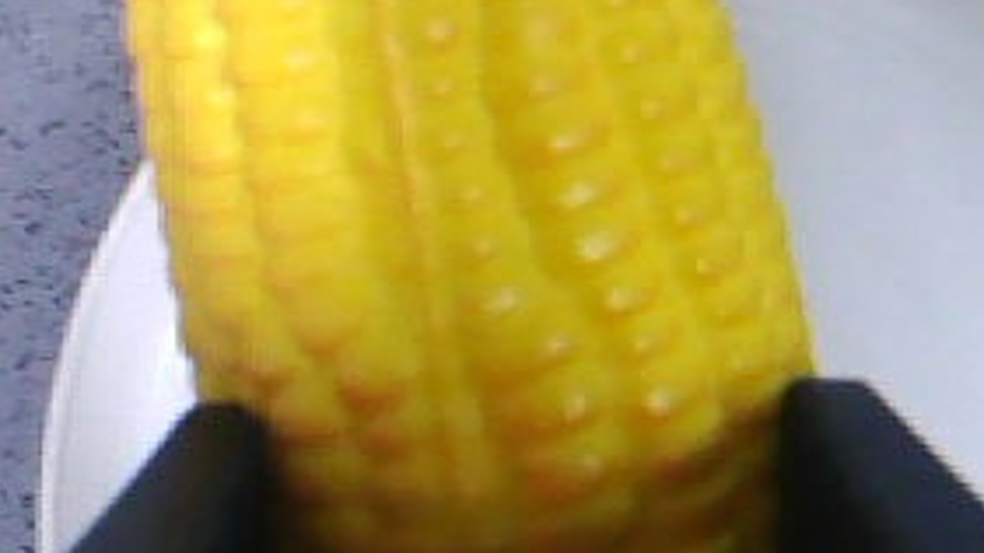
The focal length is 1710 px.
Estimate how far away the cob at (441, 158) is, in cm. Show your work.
Real span ~ 4.1 cm
Edges: (164, 203), (755, 109)
Span in pixels = sqrt((755 - 164)**2 + (203 - 109)**2) = 598 px
Distance = focal length * real span / span in pixels = 1710 * 4.1 / 598 = 11.7 cm
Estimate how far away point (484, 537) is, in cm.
10.8
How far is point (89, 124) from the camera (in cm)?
33.2
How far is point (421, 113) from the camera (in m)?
0.107
